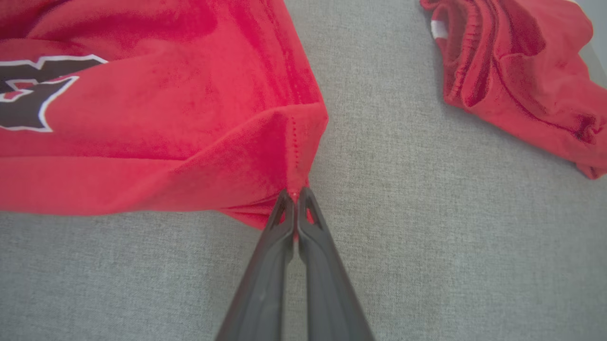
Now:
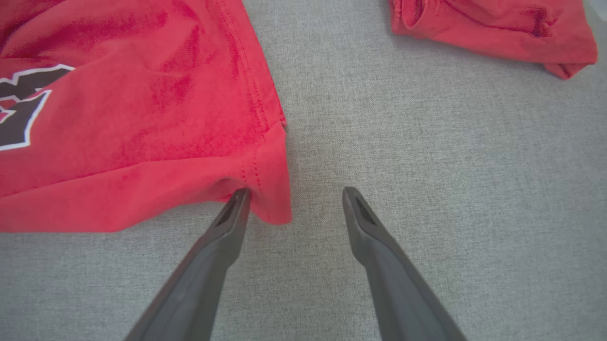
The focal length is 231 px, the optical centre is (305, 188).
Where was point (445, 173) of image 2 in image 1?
[471, 256]
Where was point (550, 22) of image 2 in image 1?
[596, 130]
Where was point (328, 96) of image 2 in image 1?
[372, 155]
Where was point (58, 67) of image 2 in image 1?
[89, 57]
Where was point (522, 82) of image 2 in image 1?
[554, 176]
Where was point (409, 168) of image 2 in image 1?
[439, 246]
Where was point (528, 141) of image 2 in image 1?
[550, 236]
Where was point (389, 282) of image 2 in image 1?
on the gripper
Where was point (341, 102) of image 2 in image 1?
[384, 163]
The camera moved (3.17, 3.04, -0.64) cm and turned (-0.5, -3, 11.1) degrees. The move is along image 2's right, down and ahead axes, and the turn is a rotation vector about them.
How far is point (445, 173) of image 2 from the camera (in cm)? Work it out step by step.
In image 1: (471, 256)
Lens distortion: small
Corrected for the turn = (471, 256) rotated by (0.5, 3, -11.1) degrees = (500, 221)
Disparity in x = 500 − 445 = 55 px
Pixels from centre = 500 − 305 = 195 px
Depth = (focal length × move right − pixels from centre × move ahead) / disparity = (231 × 3.17 − 195 × (-0.64)) / 55 = (732.27 − (-124.8)) / 55 = 857.07 / 55 = 15.6 cm
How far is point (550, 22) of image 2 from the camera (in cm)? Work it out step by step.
In image 1: (596, 130)
Lens distortion: too large to triangulate
Depth ≈ 13.8 cm
